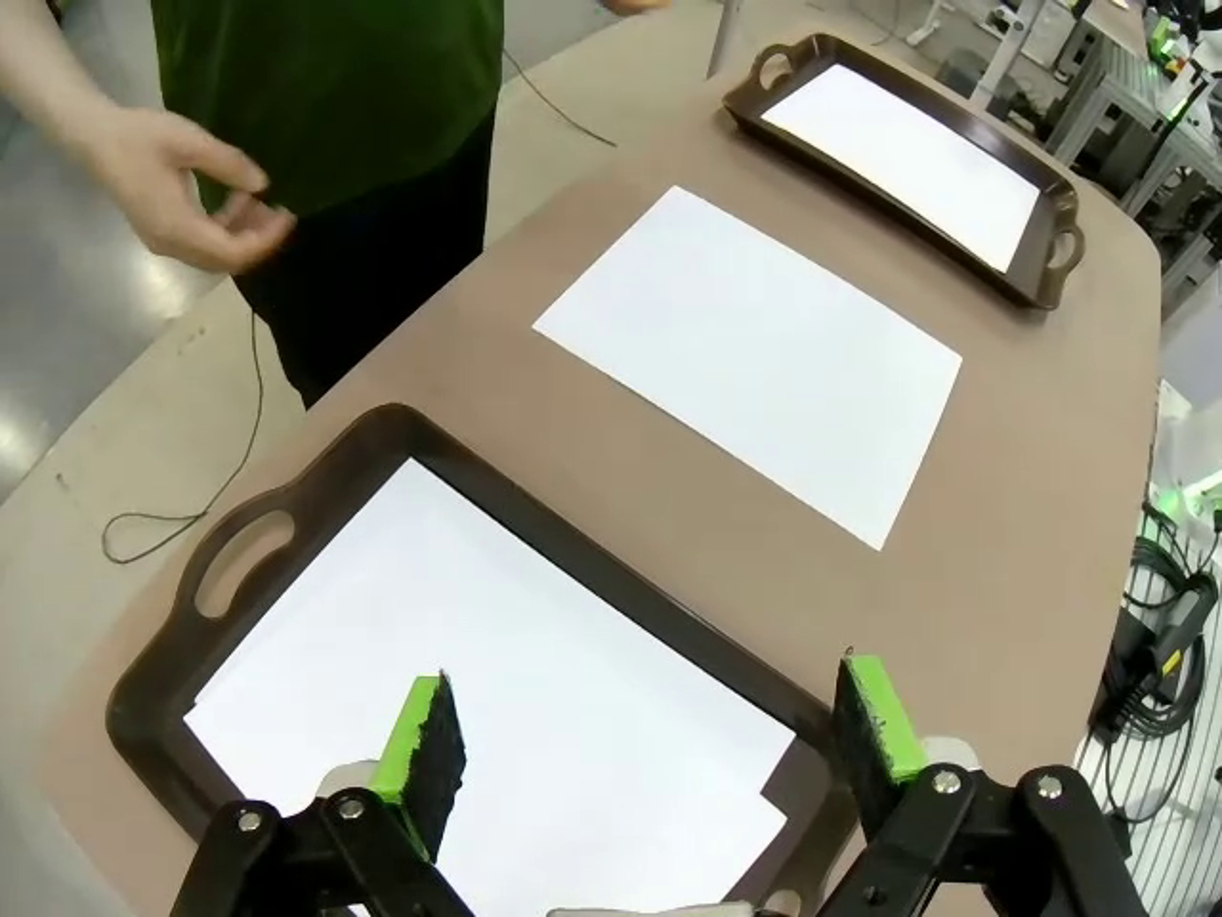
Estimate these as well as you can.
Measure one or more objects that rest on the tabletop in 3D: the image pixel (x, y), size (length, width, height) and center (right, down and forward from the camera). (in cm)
- brown serving tray: [146, 723], [41.9, 29.1, 2.5], [-7.3, 17.0, 35.2] cm

